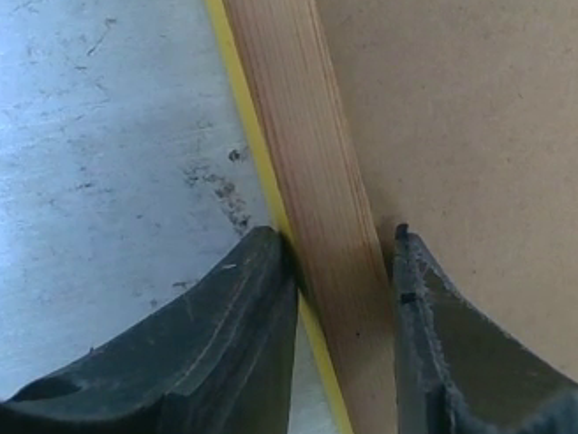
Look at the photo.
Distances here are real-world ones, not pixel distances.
The estimated distance from the spot at pixel [372, 131] to the spot at pixel [303, 161] is 16 mm.
From the viewpoint of this photo, the spot at pixel [372, 131] is 149 mm away.
By my estimate, the spot at pixel [245, 43] is 135 mm from the camera.
Taking depth into account, the spot at pixel [355, 263] and the spot at pixel [217, 0] are 57 mm apart.
Measured in 3D, the distance from the spot at pixel [171, 23] to the spot at pixel [96, 78] is 17 mm.
The depth of the spot at pixel [355, 263] is 152 mm.
The distance from the camera to the spot at pixel [303, 161] is 144 mm.
In this image, the depth of the spot at pixel [96, 78] is roughly 138 mm.
